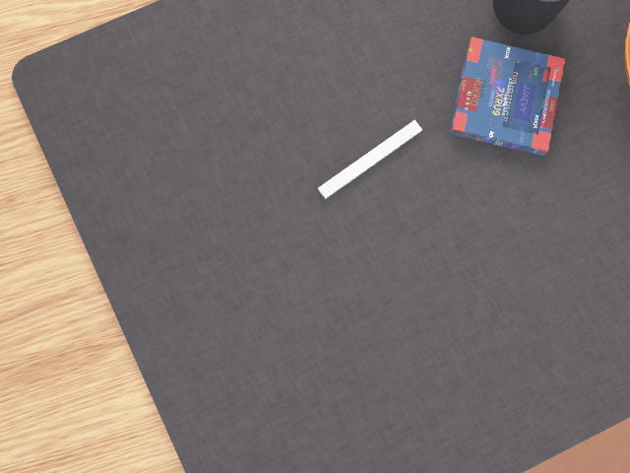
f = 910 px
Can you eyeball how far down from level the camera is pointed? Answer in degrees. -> 79 deg.
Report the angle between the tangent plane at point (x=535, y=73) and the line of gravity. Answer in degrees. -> 89 deg.
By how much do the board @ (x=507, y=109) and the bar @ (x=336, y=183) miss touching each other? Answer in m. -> 0.02 m.
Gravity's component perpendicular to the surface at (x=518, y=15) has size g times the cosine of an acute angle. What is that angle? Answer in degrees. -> 88 deg.
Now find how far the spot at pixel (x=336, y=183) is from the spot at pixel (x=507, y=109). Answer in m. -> 0.13 m.
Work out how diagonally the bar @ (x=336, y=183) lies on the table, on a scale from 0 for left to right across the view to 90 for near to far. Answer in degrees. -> 36 deg.
